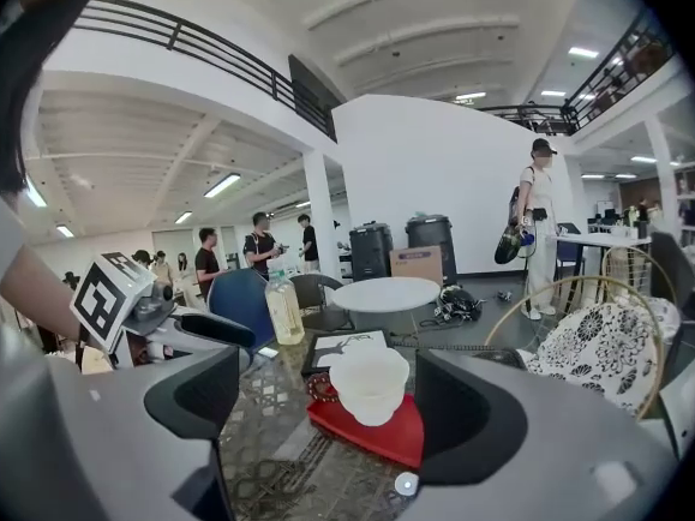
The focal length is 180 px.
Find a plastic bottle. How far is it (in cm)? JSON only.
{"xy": [281, 291], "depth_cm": 46.7}
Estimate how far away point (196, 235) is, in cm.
563.4
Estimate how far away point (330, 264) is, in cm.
269.6
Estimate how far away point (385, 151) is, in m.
2.808
